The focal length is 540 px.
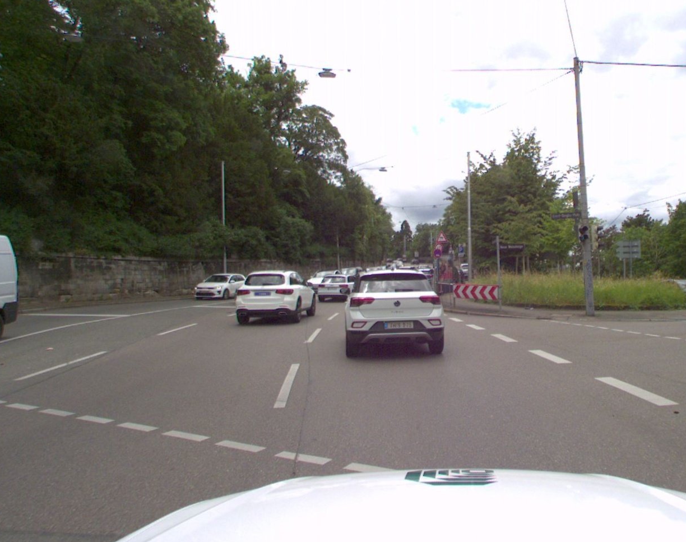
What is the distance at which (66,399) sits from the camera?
24.5ft

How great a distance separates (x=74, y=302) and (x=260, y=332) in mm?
15863

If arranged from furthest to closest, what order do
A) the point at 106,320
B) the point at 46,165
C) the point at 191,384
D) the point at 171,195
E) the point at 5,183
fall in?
the point at 171,195 → the point at 5,183 → the point at 46,165 → the point at 106,320 → the point at 191,384

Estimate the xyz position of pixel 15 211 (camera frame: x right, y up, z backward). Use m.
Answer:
(-13.10, 2.46, -25.34)

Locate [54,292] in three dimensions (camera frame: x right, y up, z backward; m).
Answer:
(-12.18, -0.89, -26.50)

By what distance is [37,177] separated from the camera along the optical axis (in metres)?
25.9

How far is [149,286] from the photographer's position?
106 ft

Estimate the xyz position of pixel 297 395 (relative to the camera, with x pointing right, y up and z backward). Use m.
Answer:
(-0.50, -1.51, -6.93)

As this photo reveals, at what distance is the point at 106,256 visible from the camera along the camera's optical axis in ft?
95.9

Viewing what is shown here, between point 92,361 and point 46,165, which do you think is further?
point 46,165

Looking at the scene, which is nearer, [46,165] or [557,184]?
[46,165]

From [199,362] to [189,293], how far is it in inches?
1048

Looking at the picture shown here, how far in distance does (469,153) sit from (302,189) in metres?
24.0

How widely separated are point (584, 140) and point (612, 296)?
603 cm

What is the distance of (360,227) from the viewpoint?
72.0 m

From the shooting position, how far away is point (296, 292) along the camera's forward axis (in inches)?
667

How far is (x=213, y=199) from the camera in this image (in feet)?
124

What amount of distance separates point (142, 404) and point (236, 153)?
3749cm

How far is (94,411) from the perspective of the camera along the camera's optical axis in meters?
6.74

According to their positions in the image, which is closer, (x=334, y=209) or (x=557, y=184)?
(x=557, y=184)

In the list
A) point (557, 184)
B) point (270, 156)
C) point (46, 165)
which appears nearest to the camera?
point (46, 165)

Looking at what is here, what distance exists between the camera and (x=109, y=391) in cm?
794

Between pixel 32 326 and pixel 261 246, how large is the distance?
26.3 meters
